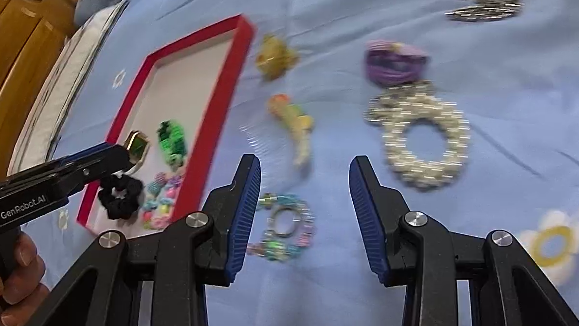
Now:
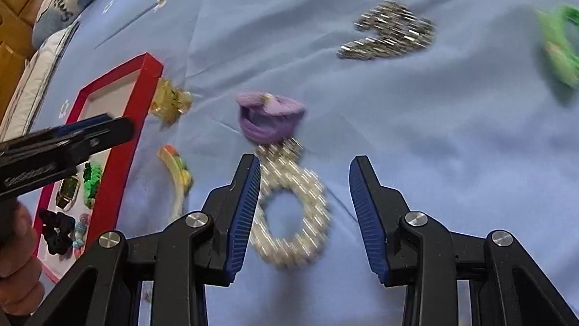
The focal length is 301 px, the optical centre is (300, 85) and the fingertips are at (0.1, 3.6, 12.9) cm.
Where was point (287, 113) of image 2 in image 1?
[416, 58]
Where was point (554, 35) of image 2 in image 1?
out of view
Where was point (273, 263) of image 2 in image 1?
[417, 186]
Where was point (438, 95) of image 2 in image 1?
[534, 47]
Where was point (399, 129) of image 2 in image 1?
[511, 70]
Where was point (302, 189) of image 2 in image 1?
[444, 116]
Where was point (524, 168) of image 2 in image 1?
out of view
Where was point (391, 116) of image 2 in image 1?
[503, 61]
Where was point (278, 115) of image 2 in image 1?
[410, 59]
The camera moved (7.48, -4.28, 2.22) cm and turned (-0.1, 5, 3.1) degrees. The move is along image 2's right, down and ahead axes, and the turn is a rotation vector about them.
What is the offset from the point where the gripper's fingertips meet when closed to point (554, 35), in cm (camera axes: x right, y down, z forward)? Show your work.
Match in image 1: out of view, so can't triangulate
Depth by eye ≈ 11.9 cm
Right of the camera ≈ 14.0 cm
Down from the camera ≈ -2.7 cm
Offset = (right, down, depth) − fingertips = (14.0, -2.7, 11.9) − (0.1, 3.6, 12.9) = (13.9, -6.3, -1.0) cm
Between the fingers? no
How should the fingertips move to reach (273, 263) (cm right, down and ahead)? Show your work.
Match in image 1: (417, 186)
Lens distortion: too large to triangulate
Depth by eye ≈ 14.9 cm
Right of the camera ≈ -1.6 cm
Down from the camera ≈ 10.1 cm
Offset = (right, down, depth) − fingertips = (-1.6, 10.1, 14.9) − (0.1, 3.6, 12.9) = (-1.7, 6.5, 2.0) cm
Between the fingers? no
